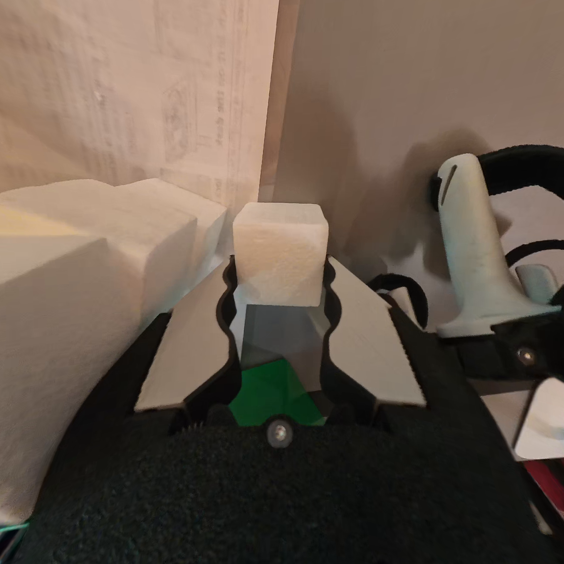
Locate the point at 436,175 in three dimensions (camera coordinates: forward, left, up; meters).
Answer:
(0.146, -0.096, 0.066)

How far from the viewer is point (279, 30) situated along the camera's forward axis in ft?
0.39

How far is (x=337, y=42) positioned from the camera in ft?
0.39

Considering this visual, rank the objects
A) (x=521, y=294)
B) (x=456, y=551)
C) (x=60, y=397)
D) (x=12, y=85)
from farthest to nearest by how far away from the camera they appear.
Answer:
1. (x=12, y=85)
2. (x=521, y=294)
3. (x=60, y=397)
4. (x=456, y=551)

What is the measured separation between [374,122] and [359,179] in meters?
0.03

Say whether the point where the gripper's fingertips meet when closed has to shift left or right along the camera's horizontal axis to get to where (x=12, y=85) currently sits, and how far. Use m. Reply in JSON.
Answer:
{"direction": "left", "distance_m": 0.147}

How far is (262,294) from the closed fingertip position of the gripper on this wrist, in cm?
2.9

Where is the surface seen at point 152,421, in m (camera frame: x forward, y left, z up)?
(0.057, 0.031, -0.034)

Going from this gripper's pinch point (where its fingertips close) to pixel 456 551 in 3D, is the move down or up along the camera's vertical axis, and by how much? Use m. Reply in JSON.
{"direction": "down", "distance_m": 0.057}

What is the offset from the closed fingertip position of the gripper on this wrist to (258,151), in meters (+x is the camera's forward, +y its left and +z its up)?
(-0.009, 0.014, 0.065)

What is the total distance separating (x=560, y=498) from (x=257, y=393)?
2.48 metres

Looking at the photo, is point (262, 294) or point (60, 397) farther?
point (262, 294)

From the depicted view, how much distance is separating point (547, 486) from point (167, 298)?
258.0 cm

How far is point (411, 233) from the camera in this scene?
16.6 cm

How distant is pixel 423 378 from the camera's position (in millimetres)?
68

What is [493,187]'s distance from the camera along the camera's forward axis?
0.13 m

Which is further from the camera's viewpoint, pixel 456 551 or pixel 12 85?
pixel 12 85

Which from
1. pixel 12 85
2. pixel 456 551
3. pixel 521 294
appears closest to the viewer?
pixel 456 551

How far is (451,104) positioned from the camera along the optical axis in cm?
13.0

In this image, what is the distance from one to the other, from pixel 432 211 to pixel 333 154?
7.7cm

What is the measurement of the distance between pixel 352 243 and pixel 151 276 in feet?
0.44

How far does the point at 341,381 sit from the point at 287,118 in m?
0.14

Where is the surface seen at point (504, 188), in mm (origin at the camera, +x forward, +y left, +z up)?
(134, -126, 53)

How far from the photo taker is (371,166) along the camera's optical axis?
146 millimetres

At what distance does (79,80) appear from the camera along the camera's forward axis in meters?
0.13

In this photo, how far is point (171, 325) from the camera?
8.5 centimetres

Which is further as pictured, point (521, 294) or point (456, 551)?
point (521, 294)
